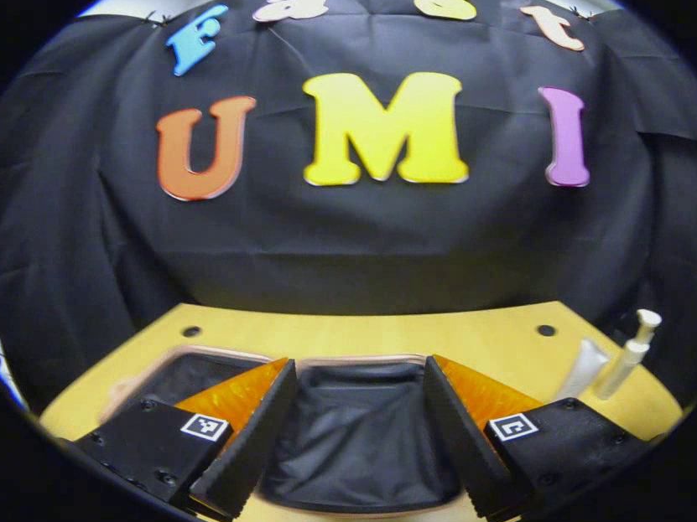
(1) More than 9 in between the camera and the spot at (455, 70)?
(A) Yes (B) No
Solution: A
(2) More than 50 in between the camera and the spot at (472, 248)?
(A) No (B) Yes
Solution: A
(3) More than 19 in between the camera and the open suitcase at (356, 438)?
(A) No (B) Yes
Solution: A
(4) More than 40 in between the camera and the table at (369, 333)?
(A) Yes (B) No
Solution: B
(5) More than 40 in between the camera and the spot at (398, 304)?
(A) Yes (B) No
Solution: B
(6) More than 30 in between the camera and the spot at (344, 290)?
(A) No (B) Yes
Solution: A
